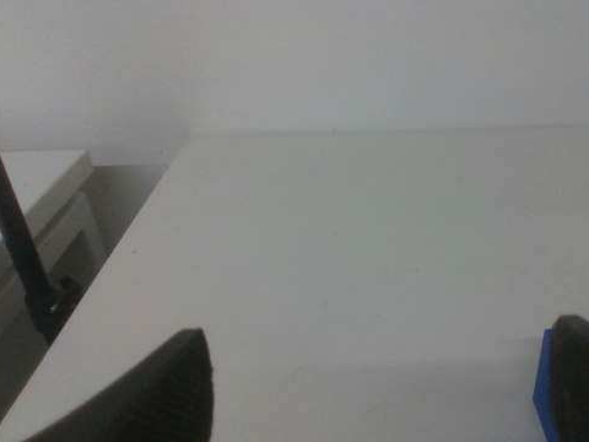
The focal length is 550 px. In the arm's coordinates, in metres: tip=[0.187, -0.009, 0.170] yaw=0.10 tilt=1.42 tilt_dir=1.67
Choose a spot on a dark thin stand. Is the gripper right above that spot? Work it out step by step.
Dark thin stand: at (11, 233)
Spot straight below the gripper: below the image
Error right in the image ≈ -0.263 m
Error up in the image ≈ 0.263 m
Image right, in the arm's axes = (cos(yaw), sin(yaw)) = (cos(0.10), sin(0.10)) = (0.995, 0.100)
Image up, in the arm's axes = (-sin(yaw), cos(yaw)) = (-0.100, 0.995)
Move = error right * image right + error up * image up = -0.263 * (0.995, 0.100) + 0.263 * (-0.100, 0.995) = (-0.288, 0.235) m
Target = tip + move = (0.187, -0.009) + (-0.288, 0.235) = (-0.101, 0.226) m
Distance to move = sqrt((-0.288)^2 + 0.235^2) = 0.372 m
Lined up (within 0.02 m)? 0.372 >= 0.02, so no
